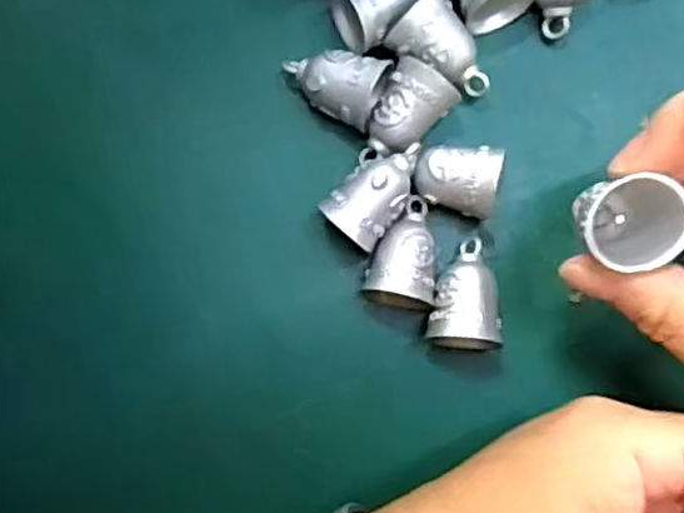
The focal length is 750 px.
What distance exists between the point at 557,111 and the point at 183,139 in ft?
0.445

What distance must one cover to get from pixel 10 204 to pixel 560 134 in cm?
20.8

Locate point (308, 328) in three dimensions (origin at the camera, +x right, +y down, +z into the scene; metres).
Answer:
(-0.013, 0.027, 0.284)

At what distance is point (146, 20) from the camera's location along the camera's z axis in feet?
0.958

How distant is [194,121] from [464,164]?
10.3 centimetres

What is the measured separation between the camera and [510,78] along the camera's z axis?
288mm

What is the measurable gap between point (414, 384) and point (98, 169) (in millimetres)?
147

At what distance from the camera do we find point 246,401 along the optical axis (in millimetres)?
289

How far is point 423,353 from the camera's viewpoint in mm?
277

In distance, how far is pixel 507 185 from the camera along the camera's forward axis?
0.931 ft

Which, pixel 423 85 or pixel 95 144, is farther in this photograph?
pixel 95 144

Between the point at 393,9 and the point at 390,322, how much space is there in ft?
0.352

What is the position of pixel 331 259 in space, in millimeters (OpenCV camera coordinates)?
(-5, 2, 281)

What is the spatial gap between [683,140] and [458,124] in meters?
0.092

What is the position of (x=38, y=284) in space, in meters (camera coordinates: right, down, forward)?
(-0.122, 0.011, 0.287)

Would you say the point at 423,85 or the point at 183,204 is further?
the point at 183,204

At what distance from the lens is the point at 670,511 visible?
0.794 feet

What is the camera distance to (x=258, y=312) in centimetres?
28.8

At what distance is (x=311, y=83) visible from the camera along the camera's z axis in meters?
0.267

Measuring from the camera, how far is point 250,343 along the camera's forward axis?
0.288 metres
